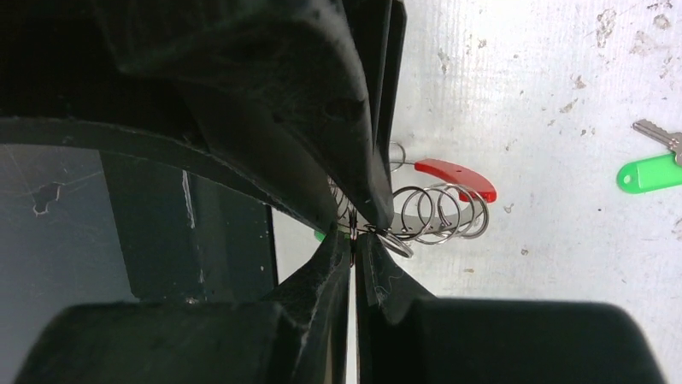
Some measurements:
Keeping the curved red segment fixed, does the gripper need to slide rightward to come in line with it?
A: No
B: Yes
B
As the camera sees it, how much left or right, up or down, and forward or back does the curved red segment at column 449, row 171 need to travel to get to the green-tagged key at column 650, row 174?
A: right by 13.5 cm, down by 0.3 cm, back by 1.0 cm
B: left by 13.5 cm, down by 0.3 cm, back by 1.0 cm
A
